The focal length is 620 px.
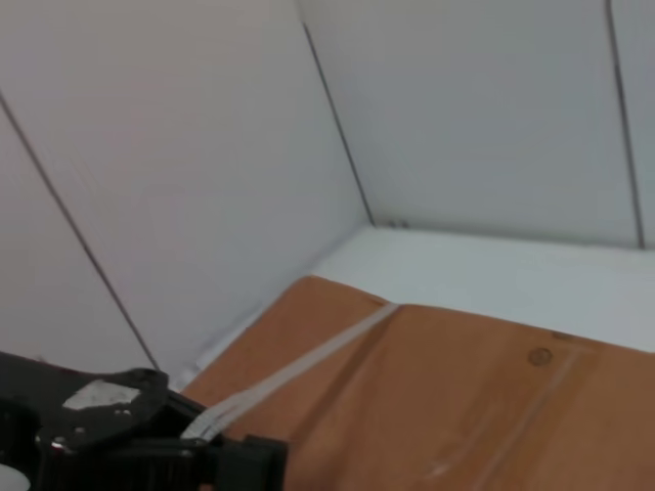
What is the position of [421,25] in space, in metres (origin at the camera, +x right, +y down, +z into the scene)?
(0.103, -0.265, 0.744)

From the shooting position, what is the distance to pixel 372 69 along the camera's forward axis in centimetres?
82.9

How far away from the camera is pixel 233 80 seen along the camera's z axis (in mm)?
824

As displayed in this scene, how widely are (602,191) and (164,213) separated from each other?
52.4 centimetres

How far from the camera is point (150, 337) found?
2.663 ft

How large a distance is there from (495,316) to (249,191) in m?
0.39

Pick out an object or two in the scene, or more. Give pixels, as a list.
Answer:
- box [461, 399]

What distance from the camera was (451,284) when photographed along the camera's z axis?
74.6 centimetres

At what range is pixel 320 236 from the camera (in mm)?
955

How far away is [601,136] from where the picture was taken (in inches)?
25.59

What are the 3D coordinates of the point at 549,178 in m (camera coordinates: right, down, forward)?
(0.249, -0.079, 0.722)

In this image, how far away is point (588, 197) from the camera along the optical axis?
0.70 meters

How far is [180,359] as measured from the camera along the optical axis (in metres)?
0.83

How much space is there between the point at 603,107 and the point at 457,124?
18.6 centimetres

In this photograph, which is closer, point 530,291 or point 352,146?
point 530,291

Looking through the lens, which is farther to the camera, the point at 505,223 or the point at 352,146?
the point at 352,146

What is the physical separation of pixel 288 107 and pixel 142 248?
28.2 cm

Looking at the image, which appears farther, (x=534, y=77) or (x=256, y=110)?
(x=256, y=110)
